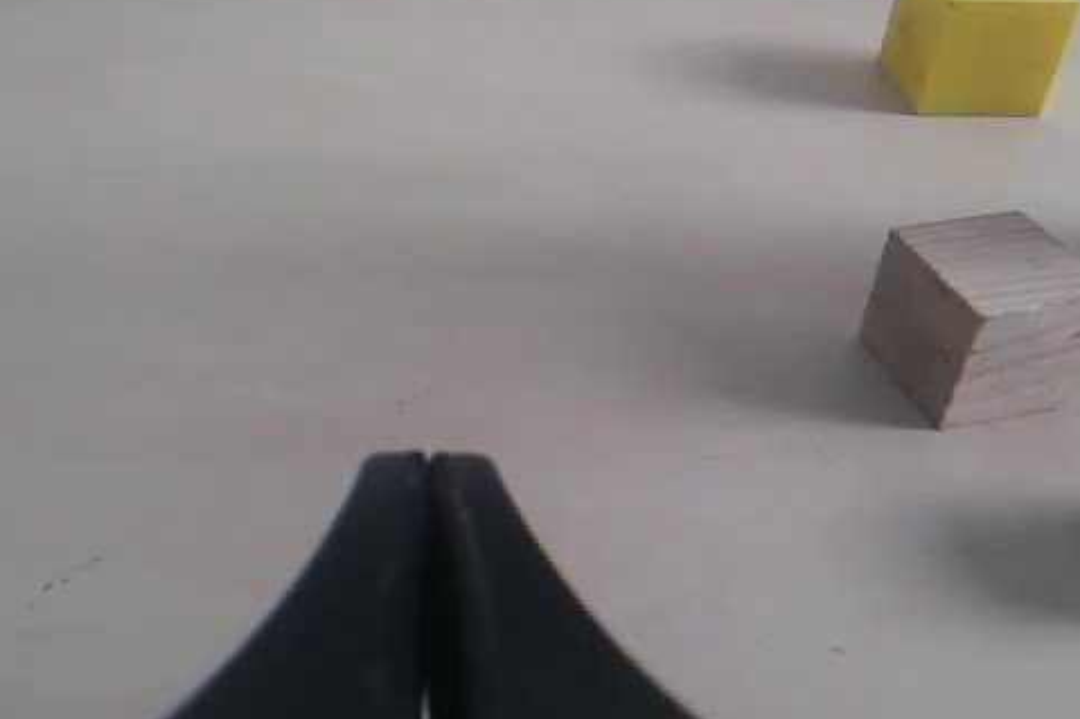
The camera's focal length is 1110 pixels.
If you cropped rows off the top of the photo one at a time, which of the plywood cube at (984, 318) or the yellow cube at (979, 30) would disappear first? the yellow cube
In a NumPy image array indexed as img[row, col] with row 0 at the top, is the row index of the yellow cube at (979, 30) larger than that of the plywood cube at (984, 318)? no
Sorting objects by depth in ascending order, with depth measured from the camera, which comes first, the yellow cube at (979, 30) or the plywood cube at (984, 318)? the plywood cube
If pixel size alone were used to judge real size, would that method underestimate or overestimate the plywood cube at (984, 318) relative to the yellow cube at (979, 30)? overestimate
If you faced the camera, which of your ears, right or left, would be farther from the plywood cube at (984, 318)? right
